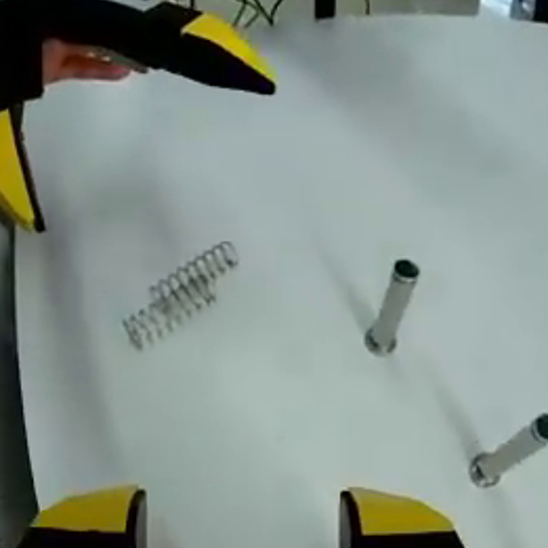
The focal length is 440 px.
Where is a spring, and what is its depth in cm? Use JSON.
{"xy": [183, 292], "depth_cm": 24.9}
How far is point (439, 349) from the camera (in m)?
0.214
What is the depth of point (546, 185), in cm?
29.2
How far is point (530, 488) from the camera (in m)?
0.162
